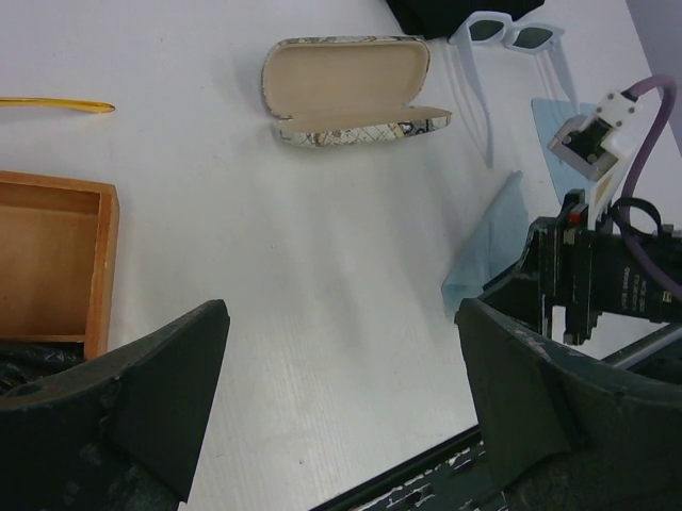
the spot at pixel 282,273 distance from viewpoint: 0.319 meters
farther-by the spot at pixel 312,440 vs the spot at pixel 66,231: 0.043 meters
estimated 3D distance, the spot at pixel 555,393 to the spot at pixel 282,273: 0.255 meters
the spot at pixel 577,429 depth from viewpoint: 0.073 meters
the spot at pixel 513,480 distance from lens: 0.101 meters
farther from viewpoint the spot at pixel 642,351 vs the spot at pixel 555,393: the spot at pixel 642,351
